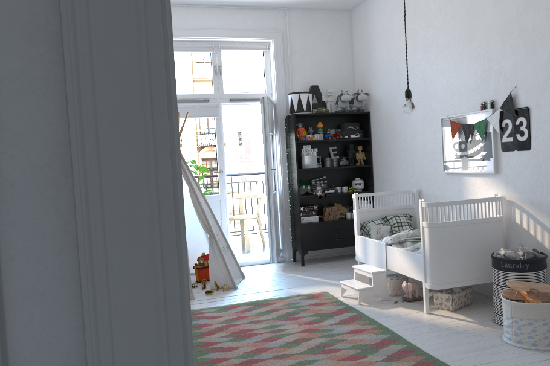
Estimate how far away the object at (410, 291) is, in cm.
426.8
